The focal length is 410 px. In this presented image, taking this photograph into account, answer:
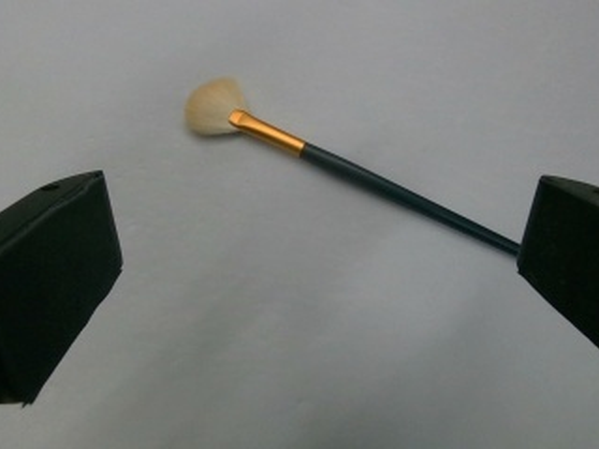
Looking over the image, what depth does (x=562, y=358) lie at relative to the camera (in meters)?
0.161

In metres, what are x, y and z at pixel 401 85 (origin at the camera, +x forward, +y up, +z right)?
(0.192, 0.066, 0.048)

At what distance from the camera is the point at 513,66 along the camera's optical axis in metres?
0.198

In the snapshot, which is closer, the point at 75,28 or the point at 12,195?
the point at 12,195

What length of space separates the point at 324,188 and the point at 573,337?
11.8cm

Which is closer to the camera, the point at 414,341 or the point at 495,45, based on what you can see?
the point at 414,341

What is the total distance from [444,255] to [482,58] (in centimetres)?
10.2

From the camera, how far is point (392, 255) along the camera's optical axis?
170 mm

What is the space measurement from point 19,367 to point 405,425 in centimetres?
13.4

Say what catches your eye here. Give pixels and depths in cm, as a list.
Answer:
- brush (339,169): 17.6 cm

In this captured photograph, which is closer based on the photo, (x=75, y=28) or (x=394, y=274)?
(x=394, y=274)

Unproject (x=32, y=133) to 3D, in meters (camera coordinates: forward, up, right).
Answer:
(0.179, 0.040, -0.119)

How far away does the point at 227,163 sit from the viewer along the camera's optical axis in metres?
0.178

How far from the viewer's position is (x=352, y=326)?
0.529 ft

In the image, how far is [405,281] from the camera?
6.57 inches

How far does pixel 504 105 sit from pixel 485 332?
106mm

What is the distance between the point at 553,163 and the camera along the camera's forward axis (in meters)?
0.184

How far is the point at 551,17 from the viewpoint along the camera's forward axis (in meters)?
0.206
